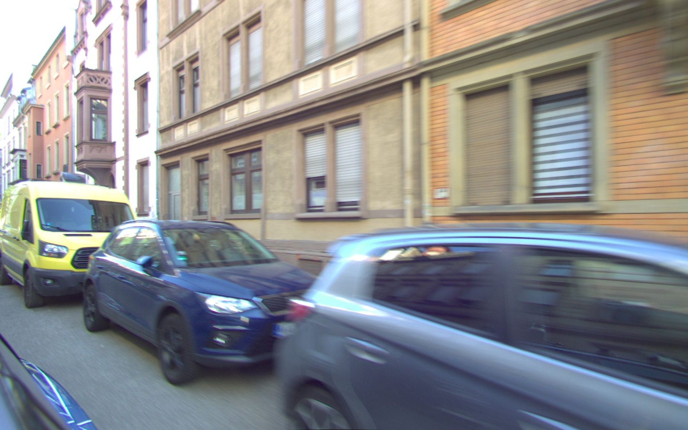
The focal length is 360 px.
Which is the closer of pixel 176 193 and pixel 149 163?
pixel 176 193

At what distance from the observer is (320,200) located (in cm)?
850

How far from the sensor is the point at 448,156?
240 inches

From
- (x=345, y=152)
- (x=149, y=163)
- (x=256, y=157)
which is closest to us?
(x=345, y=152)

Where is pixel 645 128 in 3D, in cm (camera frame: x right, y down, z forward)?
(377, -101, 439)

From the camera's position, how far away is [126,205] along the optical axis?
825cm

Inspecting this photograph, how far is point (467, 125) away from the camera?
236 inches

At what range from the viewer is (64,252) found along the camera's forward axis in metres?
6.38

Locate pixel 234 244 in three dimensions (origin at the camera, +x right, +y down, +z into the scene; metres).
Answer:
(-1.32, 0.38, 4.51)

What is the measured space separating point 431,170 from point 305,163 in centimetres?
340

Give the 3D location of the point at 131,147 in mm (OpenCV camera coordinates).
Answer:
(-9188, -2864, 15844)

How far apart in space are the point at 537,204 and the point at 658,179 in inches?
53.6

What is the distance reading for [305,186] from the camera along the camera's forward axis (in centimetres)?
866

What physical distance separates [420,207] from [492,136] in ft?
5.33

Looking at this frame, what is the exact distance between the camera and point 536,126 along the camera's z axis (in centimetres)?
545

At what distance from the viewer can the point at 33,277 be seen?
599 cm

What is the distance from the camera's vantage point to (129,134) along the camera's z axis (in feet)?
52.6

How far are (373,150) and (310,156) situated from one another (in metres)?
1.98

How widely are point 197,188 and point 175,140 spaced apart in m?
2.19

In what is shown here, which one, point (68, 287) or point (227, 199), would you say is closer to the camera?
point (68, 287)

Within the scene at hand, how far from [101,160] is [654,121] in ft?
64.2

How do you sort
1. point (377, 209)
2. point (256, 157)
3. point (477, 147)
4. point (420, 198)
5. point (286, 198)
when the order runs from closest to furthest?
point (477, 147) → point (420, 198) → point (377, 209) → point (286, 198) → point (256, 157)

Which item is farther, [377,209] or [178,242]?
[377,209]
